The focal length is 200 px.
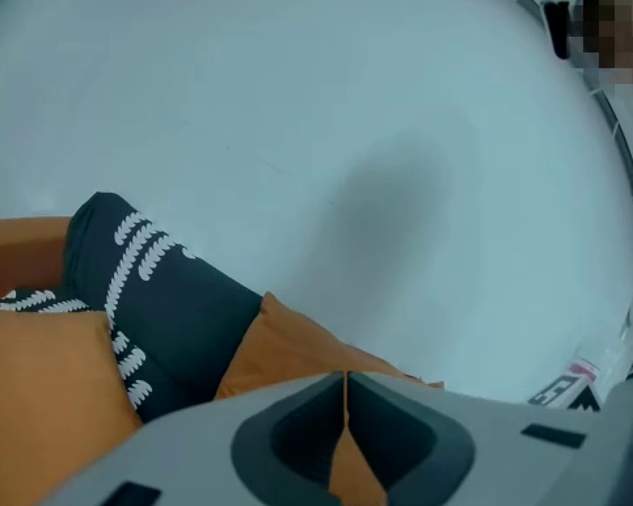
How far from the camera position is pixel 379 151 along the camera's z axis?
45.6 cm

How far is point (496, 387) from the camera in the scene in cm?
48.7

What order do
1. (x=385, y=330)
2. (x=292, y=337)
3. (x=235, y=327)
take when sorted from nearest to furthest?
(x=292, y=337) < (x=235, y=327) < (x=385, y=330)

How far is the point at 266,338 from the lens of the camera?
34.0 cm

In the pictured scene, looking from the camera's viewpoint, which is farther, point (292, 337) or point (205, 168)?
point (205, 168)

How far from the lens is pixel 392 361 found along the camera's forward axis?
1.614ft

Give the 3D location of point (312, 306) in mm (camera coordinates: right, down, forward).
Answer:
(-11, 136, 493)

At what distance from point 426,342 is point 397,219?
1.205 ft

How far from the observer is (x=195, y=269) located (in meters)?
0.451

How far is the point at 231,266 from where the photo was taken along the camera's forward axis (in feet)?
1.614

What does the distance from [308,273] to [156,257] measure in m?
0.385

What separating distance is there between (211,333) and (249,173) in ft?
1.284

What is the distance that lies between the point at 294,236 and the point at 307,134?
0.841 ft

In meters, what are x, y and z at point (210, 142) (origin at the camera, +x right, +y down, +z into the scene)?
(-0.280, -0.292, 0.467)

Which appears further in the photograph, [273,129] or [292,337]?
[273,129]

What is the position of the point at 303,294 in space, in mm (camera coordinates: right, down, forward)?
(-34, 104, 492)

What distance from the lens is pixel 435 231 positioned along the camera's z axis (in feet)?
1.526

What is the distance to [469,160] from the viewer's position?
1.452 feet

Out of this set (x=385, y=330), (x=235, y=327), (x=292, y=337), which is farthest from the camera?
(x=385, y=330)

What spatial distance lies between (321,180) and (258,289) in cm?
31.1

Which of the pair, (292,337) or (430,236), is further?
(430,236)

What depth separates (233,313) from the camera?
430 millimetres

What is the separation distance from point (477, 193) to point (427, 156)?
0.183m
